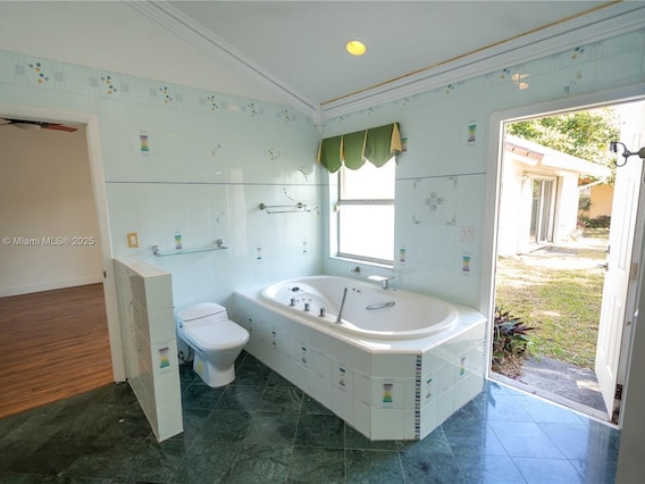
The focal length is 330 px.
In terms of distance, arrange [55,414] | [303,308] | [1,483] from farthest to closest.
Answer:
[303,308]
[55,414]
[1,483]

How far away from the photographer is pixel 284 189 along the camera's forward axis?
10.8ft

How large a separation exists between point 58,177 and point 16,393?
3787mm

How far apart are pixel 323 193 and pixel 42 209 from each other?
4.35 metres

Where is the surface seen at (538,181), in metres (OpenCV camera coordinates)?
(4.28, -1.20, 6.63)

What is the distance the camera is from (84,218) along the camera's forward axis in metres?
5.14

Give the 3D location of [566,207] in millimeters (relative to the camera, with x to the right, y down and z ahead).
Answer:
(5377, -764, 7408)

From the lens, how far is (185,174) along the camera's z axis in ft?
8.67

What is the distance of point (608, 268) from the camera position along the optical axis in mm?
2318

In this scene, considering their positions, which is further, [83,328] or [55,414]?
[83,328]

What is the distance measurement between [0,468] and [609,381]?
11.9 feet

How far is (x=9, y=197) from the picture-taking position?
4481 mm

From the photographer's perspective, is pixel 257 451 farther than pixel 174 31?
No

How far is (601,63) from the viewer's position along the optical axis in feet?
6.09

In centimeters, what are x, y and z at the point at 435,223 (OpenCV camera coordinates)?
(91, -15, 267)

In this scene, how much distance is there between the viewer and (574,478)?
1.66 meters

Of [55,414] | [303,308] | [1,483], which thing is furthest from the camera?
[303,308]

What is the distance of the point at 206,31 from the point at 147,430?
9.26 feet

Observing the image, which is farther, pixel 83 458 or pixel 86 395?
pixel 86 395

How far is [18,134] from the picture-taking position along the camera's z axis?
178 inches

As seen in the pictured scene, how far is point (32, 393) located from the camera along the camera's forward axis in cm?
235

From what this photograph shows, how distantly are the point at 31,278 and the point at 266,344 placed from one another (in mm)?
4358

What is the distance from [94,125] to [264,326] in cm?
194
